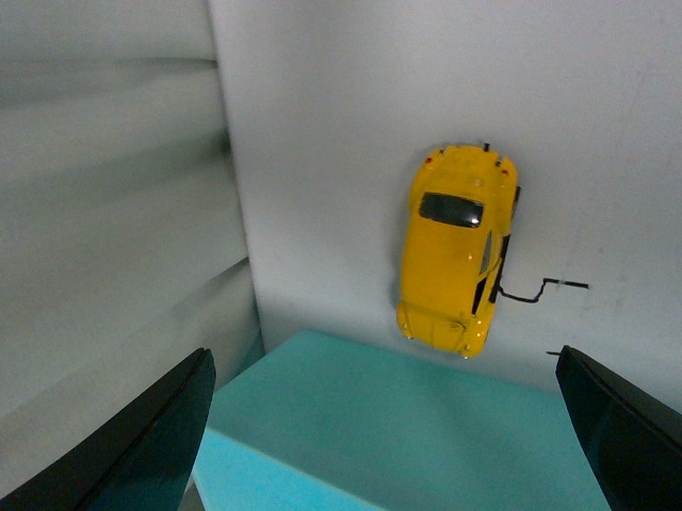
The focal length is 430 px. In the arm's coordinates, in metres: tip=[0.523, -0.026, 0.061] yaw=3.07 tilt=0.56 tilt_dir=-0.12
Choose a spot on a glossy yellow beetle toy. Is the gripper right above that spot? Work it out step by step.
Glossy yellow beetle toy: pixel (465, 191)
Going straight down, the gripper lands at: (486, 221)
Offset right in the image ≈ -0.013 m
Offset up in the image ≈ 0.009 m
Image right, in the arm's axes = (cos(yaw), sin(yaw)) = (cos(3.07), sin(3.07)) = (-0.997, 0.072)
Image up, in the arm's axes = (-sin(yaw), cos(yaw)) = (-0.072, -0.997)
Move = offset right * image right + offset up * image up = -0.013 * (-0.997, 0.072) + 0.009 * (-0.072, -0.997) = (0.012, -0.010) m
Target = tip + move = (0.523, -0.026) + (0.012, -0.010) = (0.535, -0.036) m
Distance to move = sqrt(0.012^2 + (-0.010)^2) = 0.016 m
Lined up (within 0.02 m)? 0.016 < 0.02, so yes
